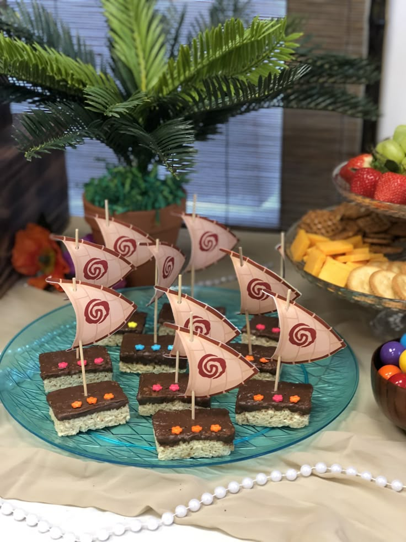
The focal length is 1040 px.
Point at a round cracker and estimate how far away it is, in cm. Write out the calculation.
Pixel: (361, 279)
Edges: (354, 289), (369, 265)
Span in the image = √((369 − 354)² + (289 − 265)²) = 28 px
Actual span ≈ 3.3 cm
Depth = focal length × actual span / span in the image = 1040 × 3.3 / 28 = 122.6 cm
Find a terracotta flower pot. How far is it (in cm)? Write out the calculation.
Pixel: (144, 224)
Edges: (91, 229), (177, 234)
Span in the image = √((177 − 91)² + (234 − 229)²) = 86 px
Actual span ≈ 11.6 cm
Depth = focal length × actual span / span in the image = 1040 × 11.6 / 86 = 140.3 cm
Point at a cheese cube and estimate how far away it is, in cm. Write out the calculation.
Pixel: (335, 272)
Edges: (321, 267), (347, 277)
Span in the image = √((347 − 321)² + (277 − 267)²) = 28 px
Actual span ≈ 3.3 cm
Depth = focal length × actual span / span in the image = 1040 × 3.3 / 28 = 122.6 cm
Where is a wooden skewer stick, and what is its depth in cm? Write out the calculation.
Pixel: (247, 316)
Edges: (239, 246), (250, 354)
Span in the image = √((250 − 239)² + (354 − 246)²) = 109 px
Actual span ≈ 12.7 cm
Depth = focal length × actual span / span in the image = 1040 × 12.7 / 109 = 121.2 cm
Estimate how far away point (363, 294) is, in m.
1.19
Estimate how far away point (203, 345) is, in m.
1.07
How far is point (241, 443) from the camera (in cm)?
110.1
